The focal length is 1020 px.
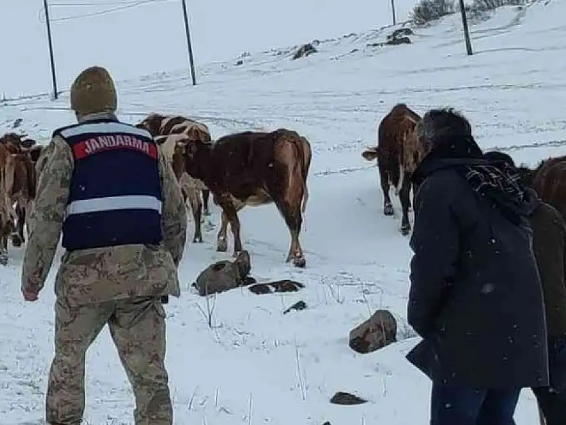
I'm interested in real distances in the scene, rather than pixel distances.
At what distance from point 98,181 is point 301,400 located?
2847 millimetres

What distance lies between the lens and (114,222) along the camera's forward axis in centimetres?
505

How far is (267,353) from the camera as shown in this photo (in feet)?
28.1

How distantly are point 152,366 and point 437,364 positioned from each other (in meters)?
1.61

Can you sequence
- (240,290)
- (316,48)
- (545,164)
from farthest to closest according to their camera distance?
(316,48)
(240,290)
(545,164)

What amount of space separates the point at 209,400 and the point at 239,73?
156 ft

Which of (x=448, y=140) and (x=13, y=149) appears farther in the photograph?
(x=13, y=149)

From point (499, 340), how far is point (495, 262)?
0.33 metres

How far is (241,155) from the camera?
1437 centimetres

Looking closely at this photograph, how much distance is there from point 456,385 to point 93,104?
7.63 ft

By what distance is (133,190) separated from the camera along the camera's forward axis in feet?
16.7

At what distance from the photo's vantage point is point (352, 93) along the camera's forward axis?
3745cm

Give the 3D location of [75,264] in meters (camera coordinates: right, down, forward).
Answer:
(-1.03, 0.26, 5.06)

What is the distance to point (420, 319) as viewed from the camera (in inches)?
171

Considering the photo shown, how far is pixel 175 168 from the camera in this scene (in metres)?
15.9

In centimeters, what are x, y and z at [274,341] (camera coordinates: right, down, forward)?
(-7, 113, 895)

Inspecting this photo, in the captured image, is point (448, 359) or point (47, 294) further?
point (47, 294)

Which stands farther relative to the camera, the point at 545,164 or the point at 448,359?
the point at 545,164

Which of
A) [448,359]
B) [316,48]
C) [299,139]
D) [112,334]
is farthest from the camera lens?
[316,48]

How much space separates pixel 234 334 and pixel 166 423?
3.89m

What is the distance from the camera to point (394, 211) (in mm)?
16212

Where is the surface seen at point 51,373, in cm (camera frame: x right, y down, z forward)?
(-122, 85, 539)

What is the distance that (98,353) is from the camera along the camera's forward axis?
853cm
